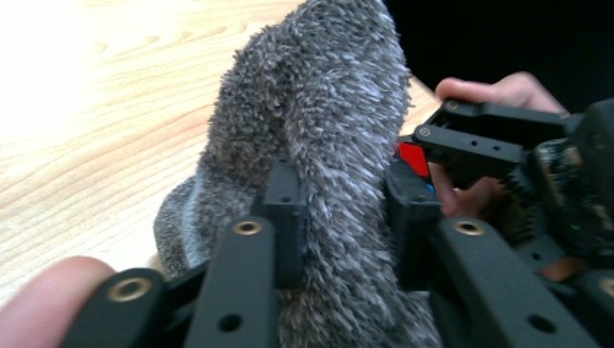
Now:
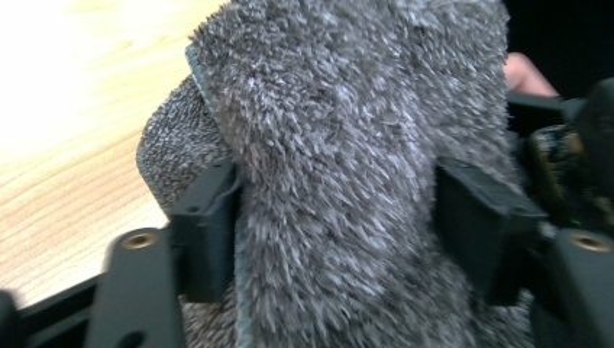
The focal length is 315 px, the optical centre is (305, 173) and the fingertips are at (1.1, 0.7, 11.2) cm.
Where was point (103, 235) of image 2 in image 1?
[134, 222]
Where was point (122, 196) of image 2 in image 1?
[151, 185]
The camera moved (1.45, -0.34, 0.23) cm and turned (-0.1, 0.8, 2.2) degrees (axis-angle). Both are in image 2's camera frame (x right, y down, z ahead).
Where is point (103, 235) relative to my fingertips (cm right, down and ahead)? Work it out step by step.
Match in image 1: (134, 222)
Lens distortion: small
Without the rotation = (134, 222) rotated by (0.1, -0.8, -2.2) degrees = (130, 228)
Parallax in x = 130 − 103 = 27 px
Pixels from centre = 130 − 305 = -175 px
Depth = (focal length × move right − pixels from centre × move ahead) ÷ parallax = (315 × 1.45 − (-175) × 0.23) ÷ 27 = (456.75 − (-40.25)) ÷ 27 = 497 ÷ 27 = 18.4 cm
Right of the camera = (x − centre x) × depth ÷ focal length = (103 − 305) × 18.4 ÷ 315 = -11.8 cm
Down from the camera = (y − centre y) × depth ÷ focal length = (235 − 173) × 18.4 ÷ 315 = 3.6 cm
Offset = (right, down, depth) − fingertips = (-11.8, 3.6, 18.4) − (1.1, 0.7, 11.2) = (-12.9, 2.9, 7.2) cm
Is that point where the fingertips would close? no
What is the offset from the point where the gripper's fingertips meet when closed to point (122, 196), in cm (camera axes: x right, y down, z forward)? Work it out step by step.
Match in image 1: (151, 185)
Lens distortion: small
Without the rotation = (151, 185) rotated by (0.1, -0.8, -2.2) degrees = (146, 191)
Parallax in x = 146 − 122 = 24 px
Pixels from centre = 146 − 305 = -159 px
Depth = (focal length × move right − pixels from centre × move ahead) ÷ parallax = (315 × 1.45 − (-159) × 0.23) ÷ 24 = (456.75 − (-36.57)) ÷ 24 = 493.32 ÷ 24 = 20.6 cm
Right of the camera = (x − centre x) × depth ÷ focal length = (122 − 305) × 20.6 ÷ 315 = -12.0 cm
Down from the camera = (y − centre y) × depth ÷ focal length = (196 − 173) × 20.6 ÷ 315 = 1.5 cm
Offset = (right, down, depth) − fingertips = (-12.0, 1.5, 20.6) − (1.1, 0.7, 11.2) = (-13.1, 0.8, 9.4) cm
Is that point where the fingertips would close? no
